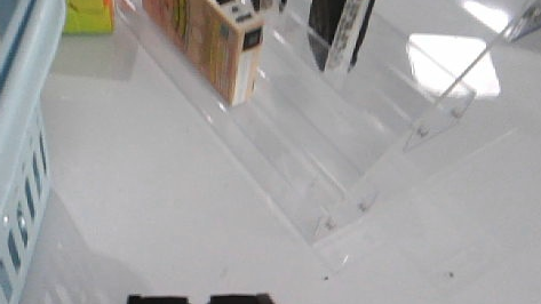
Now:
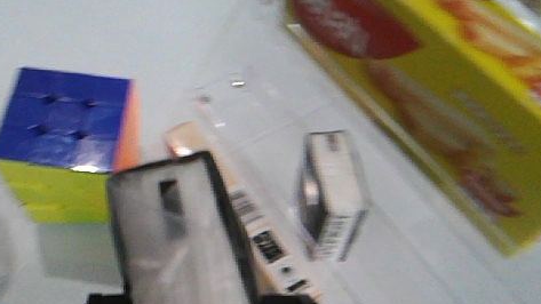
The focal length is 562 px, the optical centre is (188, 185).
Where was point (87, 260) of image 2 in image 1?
[67, 59]
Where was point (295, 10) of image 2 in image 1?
out of view
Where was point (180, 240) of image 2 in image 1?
out of view
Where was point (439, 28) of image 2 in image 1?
out of view
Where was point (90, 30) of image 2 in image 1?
out of view
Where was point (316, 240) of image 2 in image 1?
out of view
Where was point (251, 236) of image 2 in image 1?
out of view
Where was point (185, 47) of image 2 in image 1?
out of view
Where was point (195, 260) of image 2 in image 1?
out of view
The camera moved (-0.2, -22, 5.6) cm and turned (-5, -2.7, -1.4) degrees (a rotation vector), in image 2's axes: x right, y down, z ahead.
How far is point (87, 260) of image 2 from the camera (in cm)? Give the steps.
Same point in image 1: (67, 59)
Lens distortion: small
Without the rotation = (67, 59) rotated by (5, 2.7, 1.4) degrees = (96, 5)
Shift in y = 5 - 260 = -255 px
Pixels from centre = 5 - 185 = -180 px
Depth = (focal length * move down - pixels from centre * move ahead) / shift = (562 * (-22) - (-180) * 5.6) / (-255) = (-12364 - (-1008)) / (-255) = -11356 / (-255) = 44.5 cm
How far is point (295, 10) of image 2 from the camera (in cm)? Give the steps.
Same point in image 1: out of view, so can't triangulate
Depth ~ 35.2 cm
